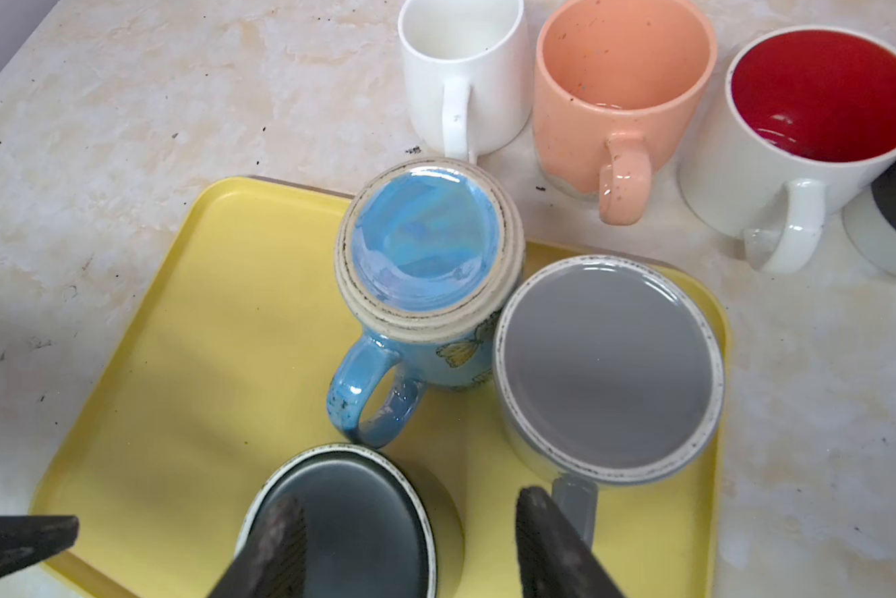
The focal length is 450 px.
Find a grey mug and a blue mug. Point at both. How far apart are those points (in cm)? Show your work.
Grey mug: at (607, 362), depth ≈ 15.9 cm
Blue mug: at (424, 236), depth ≈ 19.6 cm
Gap in the image plane ≈ 7.6 cm
Depth gap = 19.6 - 15.9 = 3.7 cm
Straight-line distance = sqrt(gap in the image plane^2 + depth gap^2) = sqrt(7.6^2 + 3.7^2) = 8.5 cm
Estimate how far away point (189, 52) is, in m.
0.474
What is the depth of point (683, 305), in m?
0.161
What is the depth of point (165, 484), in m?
0.291
